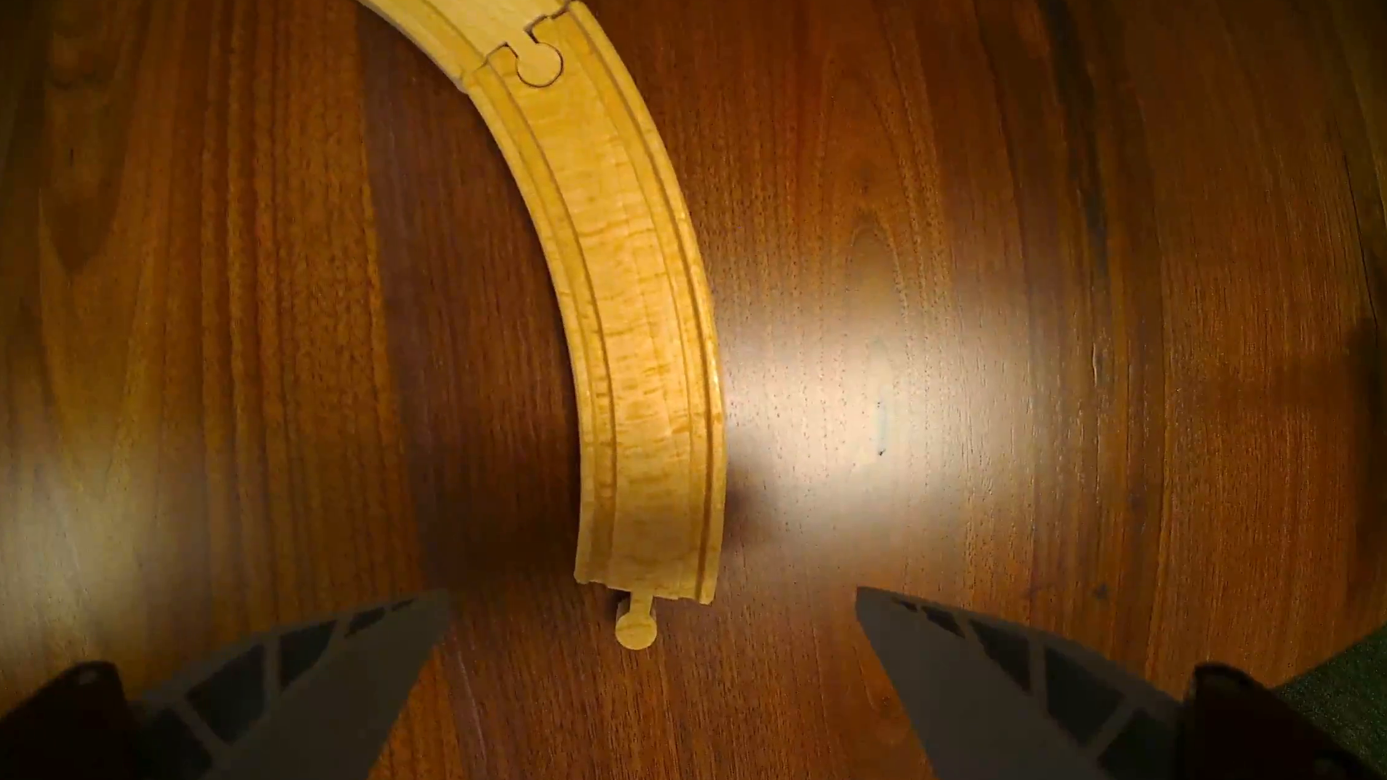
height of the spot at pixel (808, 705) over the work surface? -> 0.000 m
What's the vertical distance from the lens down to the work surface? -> 0.173 m
